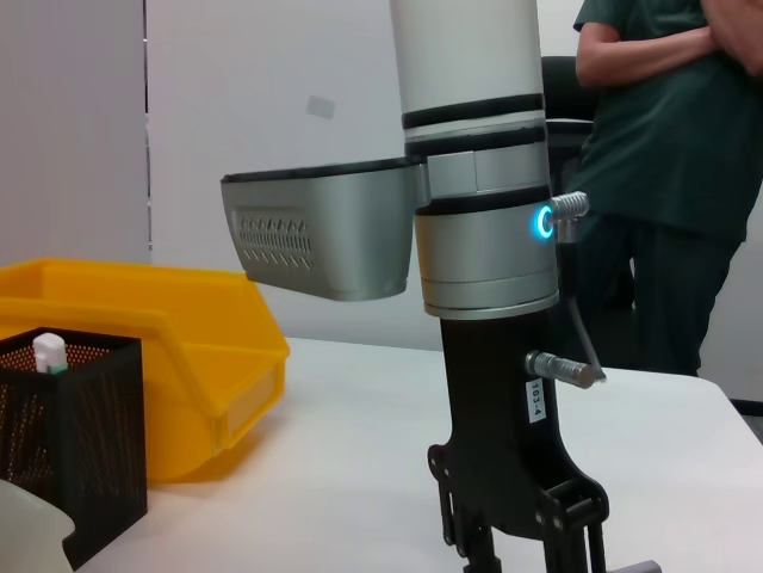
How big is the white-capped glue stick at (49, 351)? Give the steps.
Physical size ≈ 2.0 cm
Edges: (47, 333), (52, 373)
Size in the image = √((52 − 47)² + (373 − 333)²) = 40 px
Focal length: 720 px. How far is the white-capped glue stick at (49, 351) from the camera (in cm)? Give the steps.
Distance from the camera = focal length × physical size ÷ size in the image = 720 × 2.0 ÷ 40 = 36.0 cm
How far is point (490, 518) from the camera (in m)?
0.311
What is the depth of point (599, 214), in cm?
152.2
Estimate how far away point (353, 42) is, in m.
0.783
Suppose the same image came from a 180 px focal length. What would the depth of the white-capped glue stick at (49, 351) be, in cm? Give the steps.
Distance from the camera = focal length × physical size ÷ size in the image = 180 × 2.0 ÷ 40 = 9.0 cm
